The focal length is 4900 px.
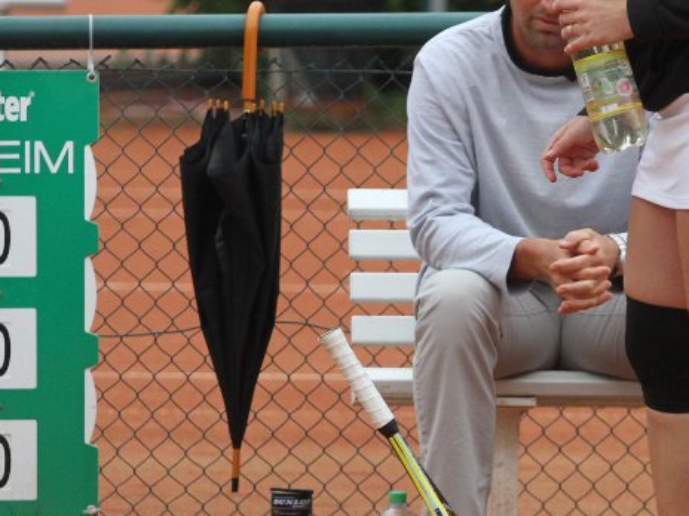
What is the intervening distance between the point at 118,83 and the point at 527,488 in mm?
4285

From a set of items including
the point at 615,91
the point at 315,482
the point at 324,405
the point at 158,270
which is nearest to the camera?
the point at 615,91

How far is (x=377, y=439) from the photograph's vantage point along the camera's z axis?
15809 millimetres

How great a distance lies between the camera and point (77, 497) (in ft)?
38.7

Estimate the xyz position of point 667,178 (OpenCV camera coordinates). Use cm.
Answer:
(61, -15, 923)

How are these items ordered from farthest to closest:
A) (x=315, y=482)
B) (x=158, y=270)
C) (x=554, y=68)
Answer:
(x=158, y=270) > (x=315, y=482) > (x=554, y=68)

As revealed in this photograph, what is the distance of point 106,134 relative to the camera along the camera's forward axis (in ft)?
73.9

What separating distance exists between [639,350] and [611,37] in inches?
35.2

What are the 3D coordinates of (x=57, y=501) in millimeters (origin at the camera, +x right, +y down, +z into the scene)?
(-688, 585, 11773)

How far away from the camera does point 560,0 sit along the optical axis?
9.15m

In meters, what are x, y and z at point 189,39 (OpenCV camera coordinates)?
(-0.37, -0.52, 11.72)

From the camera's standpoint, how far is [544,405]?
427 inches

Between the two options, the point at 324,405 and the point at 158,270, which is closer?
the point at 324,405

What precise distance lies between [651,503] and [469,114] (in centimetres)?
364

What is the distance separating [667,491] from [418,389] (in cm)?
118

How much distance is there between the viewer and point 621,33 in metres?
8.97

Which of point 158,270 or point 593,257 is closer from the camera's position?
point 593,257

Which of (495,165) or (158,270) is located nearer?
(495,165)

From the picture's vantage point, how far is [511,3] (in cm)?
1082

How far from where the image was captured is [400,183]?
21.9m

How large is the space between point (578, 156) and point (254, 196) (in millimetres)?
1491

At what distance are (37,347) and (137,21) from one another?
2.69ft

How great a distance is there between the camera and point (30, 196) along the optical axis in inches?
464
